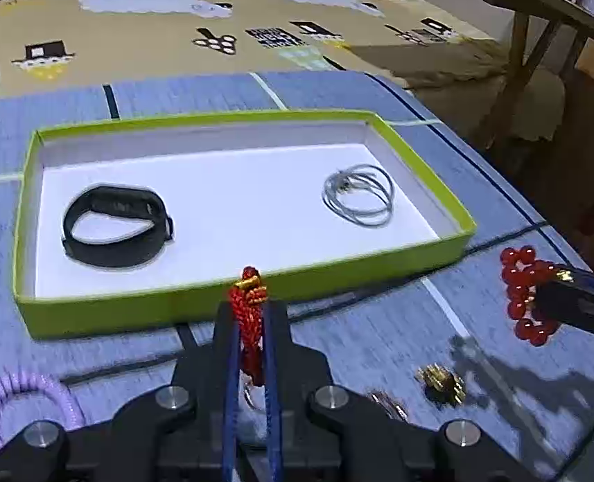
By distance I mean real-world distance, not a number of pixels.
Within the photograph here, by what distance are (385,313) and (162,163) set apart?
190mm

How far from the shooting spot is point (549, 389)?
0.228 metres

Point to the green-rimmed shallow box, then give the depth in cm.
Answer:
[34, 212], 22.7 cm

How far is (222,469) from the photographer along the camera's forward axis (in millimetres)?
64

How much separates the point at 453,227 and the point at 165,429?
265mm

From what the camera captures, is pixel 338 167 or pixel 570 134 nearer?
pixel 338 167

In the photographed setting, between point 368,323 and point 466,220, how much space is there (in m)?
0.105

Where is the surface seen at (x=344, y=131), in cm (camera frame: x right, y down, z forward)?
(4.3, -9.4, 36.1)

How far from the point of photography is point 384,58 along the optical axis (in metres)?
0.760

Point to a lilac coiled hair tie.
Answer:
(27, 395)

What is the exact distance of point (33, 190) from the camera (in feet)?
0.765

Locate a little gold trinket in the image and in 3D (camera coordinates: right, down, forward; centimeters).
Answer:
[441, 383], at (7.7, 7.5, 20.8)

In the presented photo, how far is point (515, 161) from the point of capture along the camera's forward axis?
1.151 m

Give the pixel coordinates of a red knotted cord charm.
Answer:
[250,305]

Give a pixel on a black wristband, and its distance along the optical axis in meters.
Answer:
[117,222], 0.250 meters

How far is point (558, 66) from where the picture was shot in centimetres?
103.3

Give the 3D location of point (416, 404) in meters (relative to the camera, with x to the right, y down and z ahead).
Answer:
(0.065, 0.087, 0.210)

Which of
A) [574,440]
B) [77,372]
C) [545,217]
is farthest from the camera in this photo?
[545,217]

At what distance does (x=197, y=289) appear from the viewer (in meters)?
0.196

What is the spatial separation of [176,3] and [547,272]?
92.4 centimetres

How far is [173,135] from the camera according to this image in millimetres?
300
